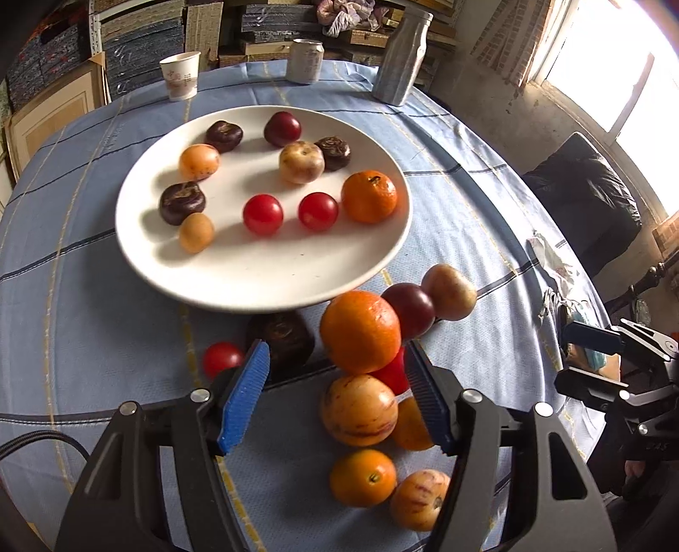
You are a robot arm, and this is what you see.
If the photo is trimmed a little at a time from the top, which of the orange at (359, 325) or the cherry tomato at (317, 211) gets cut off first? the cherry tomato
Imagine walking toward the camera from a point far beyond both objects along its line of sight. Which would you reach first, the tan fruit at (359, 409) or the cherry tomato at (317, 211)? the cherry tomato
